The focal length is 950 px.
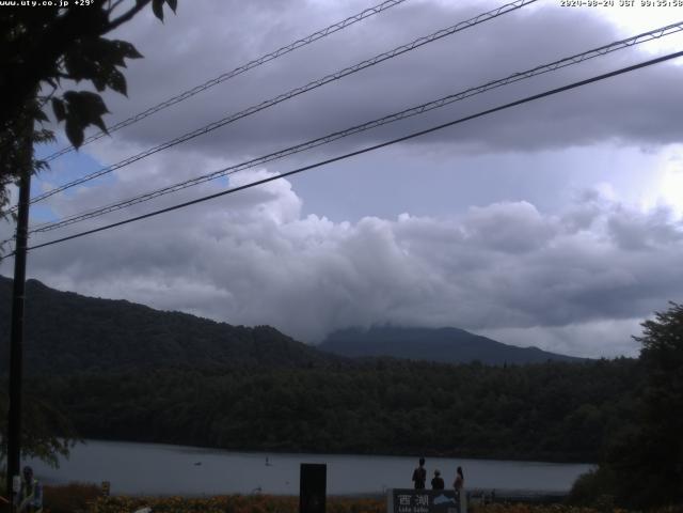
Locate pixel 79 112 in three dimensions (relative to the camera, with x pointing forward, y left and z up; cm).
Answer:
(423, 117, 64)

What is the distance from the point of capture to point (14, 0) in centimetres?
411

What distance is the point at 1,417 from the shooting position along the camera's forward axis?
76.0 feet

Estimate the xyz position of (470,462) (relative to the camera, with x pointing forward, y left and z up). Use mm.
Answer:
(79750, -10843, -17322)

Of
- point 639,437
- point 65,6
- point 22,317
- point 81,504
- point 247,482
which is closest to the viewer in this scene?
point 65,6

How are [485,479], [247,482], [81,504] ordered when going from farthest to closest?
[485,479], [247,482], [81,504]

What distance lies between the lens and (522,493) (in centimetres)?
4972

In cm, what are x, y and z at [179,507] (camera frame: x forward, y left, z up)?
(2195, 375, -581)

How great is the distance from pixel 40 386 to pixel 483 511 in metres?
43.0

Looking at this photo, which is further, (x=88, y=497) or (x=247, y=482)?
(x=247, y=482)

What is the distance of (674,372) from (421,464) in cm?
1538

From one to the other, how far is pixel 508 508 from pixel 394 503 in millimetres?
7770

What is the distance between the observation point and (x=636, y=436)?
34.0 meters

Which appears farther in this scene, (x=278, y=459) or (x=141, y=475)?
(x=278, y=459)

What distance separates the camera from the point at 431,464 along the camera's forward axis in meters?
73.6

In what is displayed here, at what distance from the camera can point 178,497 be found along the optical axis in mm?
23609

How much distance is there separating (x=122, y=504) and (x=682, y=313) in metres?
23.1

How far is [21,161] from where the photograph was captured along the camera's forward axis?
28.5 feet

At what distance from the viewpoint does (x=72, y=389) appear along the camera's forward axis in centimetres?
7231

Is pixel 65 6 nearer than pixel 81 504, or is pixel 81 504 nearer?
pixel 65 6

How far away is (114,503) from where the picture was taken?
22359 mm

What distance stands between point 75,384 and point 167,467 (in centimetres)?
1413

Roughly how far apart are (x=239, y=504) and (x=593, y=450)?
2287 inches
